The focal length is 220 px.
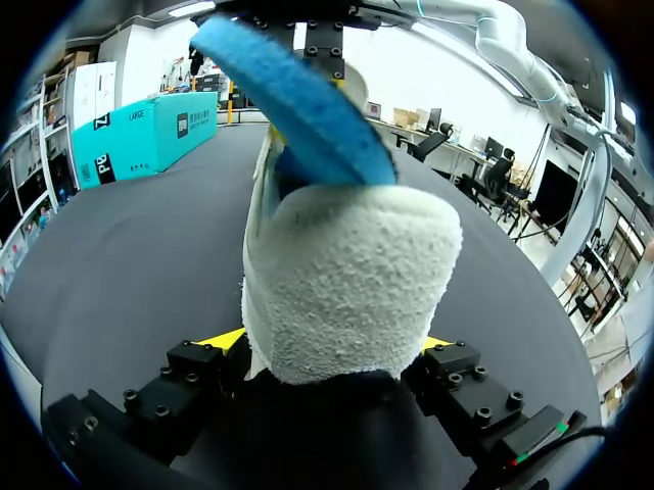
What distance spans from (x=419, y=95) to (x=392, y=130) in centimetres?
91.5

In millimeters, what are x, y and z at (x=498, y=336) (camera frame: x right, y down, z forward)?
(164, 82, 143)

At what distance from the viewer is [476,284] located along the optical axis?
19.7cm

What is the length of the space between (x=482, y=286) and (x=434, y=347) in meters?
0.184

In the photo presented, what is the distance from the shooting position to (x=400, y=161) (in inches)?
21.57

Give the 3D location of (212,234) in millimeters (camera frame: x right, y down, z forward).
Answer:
(-114, -16, 196)

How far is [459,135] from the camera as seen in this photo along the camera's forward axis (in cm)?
288.0

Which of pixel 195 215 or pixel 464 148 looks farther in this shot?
pixel 464 148

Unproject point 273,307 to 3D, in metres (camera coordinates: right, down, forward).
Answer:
(-0.015, 0.016, 0.059)

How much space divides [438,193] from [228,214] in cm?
39.8

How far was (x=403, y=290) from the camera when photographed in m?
0.053

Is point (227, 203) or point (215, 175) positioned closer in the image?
point (227, 203)

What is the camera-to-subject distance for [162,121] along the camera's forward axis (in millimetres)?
264

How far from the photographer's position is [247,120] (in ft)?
8.428

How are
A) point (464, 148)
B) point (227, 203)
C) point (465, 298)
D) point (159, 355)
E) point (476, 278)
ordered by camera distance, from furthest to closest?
1. point (464, 148)
2. point (227, 203)
3. point (476, 278)
4. point (465, 298)
5. point (159, 355)

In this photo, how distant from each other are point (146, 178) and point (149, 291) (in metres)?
0.301

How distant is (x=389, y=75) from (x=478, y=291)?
3459 millimetres

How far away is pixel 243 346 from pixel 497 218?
376.1 centimetres

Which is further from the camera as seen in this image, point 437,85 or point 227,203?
point 437,85

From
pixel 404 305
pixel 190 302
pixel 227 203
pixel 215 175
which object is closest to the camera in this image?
pixel 404 305

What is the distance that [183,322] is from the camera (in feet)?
0.396

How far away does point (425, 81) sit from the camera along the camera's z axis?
92.32 inches

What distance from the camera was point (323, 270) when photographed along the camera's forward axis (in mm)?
52
